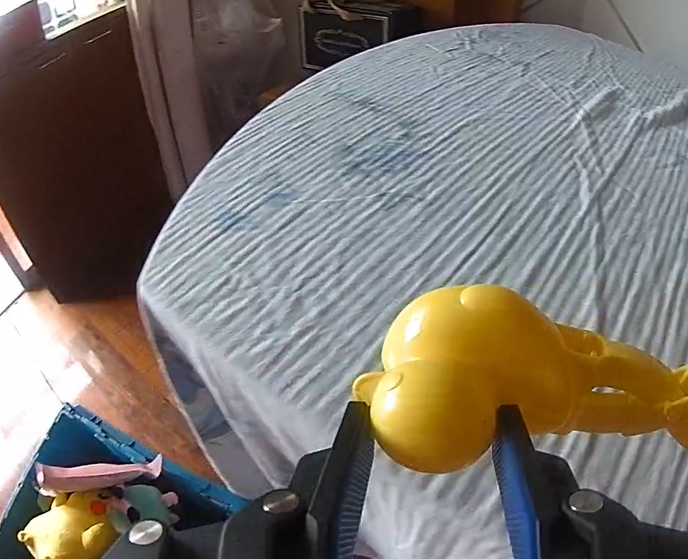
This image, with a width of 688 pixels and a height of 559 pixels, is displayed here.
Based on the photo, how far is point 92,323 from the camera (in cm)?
129.4

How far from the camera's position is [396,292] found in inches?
10.73

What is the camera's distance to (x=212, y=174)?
1.253 ft

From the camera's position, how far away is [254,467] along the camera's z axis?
0.516 m

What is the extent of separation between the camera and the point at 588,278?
10.53 inches

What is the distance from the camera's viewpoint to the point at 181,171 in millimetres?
1494

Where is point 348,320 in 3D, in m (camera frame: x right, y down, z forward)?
(0.002, 0.024, 0.261)

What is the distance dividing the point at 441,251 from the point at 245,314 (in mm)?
132

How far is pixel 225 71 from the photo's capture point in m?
1.231

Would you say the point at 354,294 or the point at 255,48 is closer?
the point at 354,294

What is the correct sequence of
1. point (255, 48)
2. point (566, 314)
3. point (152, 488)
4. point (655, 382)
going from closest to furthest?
point (655, 382), point (566, 314), point (152, 488), point (255, 48)

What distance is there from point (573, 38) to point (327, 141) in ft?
1.912

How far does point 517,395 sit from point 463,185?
0.260 meters

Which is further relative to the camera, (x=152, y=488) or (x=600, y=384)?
(x=152, y=488)

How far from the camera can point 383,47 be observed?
594mm

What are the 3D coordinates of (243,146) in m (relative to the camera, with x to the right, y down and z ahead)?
(-0.098, -0.125, 0.412)

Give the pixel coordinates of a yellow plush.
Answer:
[68,528]

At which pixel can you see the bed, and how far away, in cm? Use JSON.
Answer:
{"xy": [503, 209], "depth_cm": 32.0}

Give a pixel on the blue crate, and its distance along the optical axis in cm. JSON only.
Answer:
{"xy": [81, 436], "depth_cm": 76.1}
